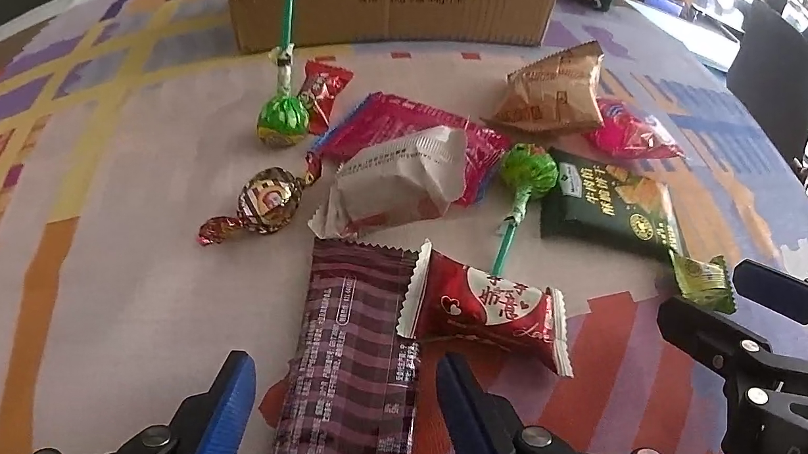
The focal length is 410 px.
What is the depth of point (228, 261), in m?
0.159
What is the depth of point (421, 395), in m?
0.128
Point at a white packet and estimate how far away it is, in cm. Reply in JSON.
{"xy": [395, 184], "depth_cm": 13.5}
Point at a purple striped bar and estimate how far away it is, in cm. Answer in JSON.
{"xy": [350, 387], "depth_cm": 12.3}
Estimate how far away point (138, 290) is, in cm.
15.1
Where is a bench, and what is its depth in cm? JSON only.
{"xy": [22, 335], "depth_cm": 13.8}
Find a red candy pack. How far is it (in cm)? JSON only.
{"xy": [488, 312], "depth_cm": 12.4}
